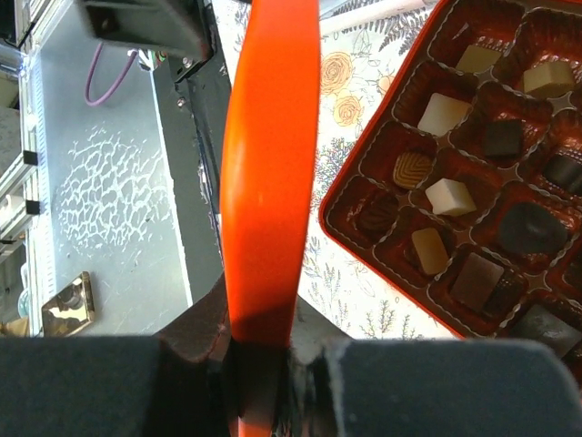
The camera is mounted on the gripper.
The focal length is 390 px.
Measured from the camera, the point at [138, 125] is 53.7 cm away.
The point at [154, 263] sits 48.7 cm from the camera.
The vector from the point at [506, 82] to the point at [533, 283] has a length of 12.3 cm.
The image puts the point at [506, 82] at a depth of 25.3 cm.
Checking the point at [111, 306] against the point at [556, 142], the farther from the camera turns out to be the point at [111, 306].
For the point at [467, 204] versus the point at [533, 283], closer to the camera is the point at [533, 283].
